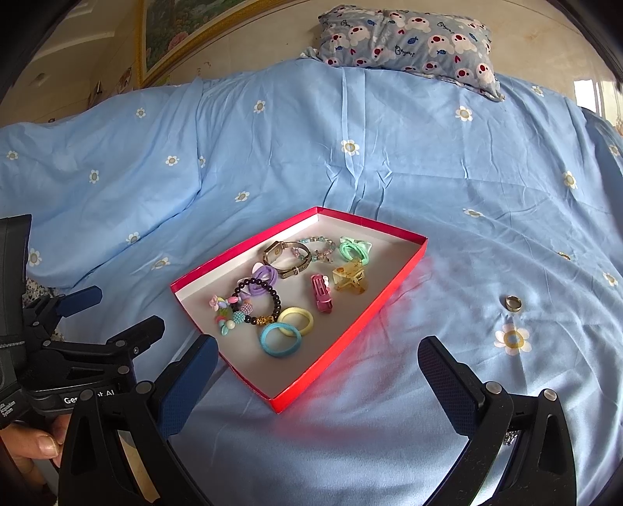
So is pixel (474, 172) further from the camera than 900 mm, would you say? no
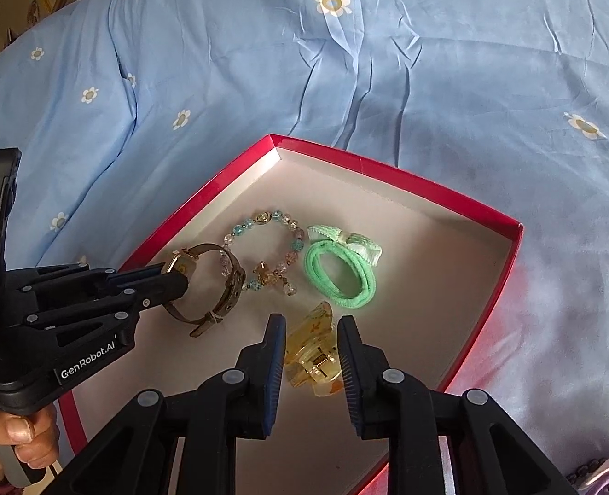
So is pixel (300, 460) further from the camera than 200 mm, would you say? no
